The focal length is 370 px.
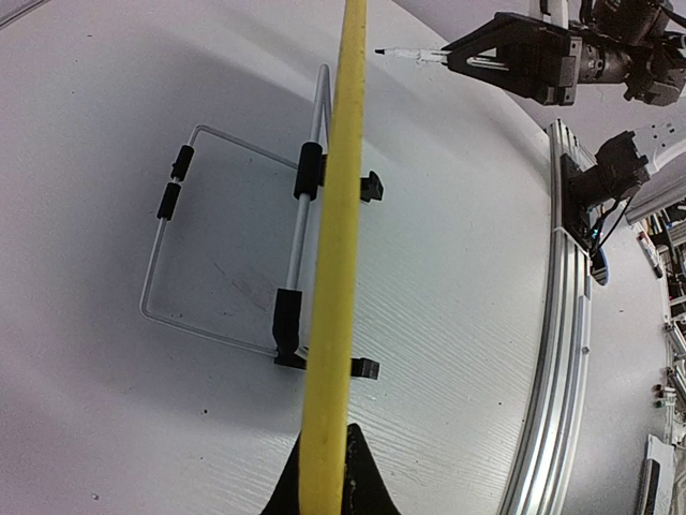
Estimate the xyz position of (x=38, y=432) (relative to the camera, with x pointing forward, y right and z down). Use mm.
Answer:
(157, -185, 114)

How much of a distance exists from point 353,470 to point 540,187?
22.28 inches

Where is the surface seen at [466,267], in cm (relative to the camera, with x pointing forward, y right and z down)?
(36.1, 13.8, 1.7)

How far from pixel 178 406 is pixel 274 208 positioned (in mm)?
166

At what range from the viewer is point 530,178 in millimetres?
499

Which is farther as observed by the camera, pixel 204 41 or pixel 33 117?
pixel 204 41

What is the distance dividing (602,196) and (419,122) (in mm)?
339

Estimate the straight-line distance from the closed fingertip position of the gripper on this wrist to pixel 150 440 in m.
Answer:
0.165

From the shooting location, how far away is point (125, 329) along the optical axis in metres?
0.208

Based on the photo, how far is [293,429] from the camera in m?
0.231

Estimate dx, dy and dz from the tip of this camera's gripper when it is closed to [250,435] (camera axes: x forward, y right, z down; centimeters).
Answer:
(12.5, -5.6, 7.1)

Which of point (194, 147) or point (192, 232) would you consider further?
point (194, 147)

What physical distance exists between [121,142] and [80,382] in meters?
0.183

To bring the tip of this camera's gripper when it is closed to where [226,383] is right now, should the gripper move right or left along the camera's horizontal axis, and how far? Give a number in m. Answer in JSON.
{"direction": "left", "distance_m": 0.072}

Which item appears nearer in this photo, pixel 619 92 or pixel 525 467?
pixel 525 467

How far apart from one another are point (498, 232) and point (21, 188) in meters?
0.480

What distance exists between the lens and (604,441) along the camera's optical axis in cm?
36.3

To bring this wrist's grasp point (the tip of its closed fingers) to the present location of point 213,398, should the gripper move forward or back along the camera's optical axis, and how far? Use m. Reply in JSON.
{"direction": "forward", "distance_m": 0.124}

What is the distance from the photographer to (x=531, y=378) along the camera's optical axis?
35.1 centimetres

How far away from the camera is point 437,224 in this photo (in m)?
0.365

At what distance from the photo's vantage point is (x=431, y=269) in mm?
338

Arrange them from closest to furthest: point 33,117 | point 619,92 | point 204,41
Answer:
1. point 33,117
2. point 204,41
3. point 619,92

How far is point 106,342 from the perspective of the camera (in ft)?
0.654

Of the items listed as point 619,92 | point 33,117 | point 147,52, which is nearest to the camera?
point 33,117

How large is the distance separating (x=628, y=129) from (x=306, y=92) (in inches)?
26.67

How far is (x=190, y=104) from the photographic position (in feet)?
0.952

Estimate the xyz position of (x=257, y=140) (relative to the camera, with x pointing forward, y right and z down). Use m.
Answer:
(0.307, -0.067, -0.098)
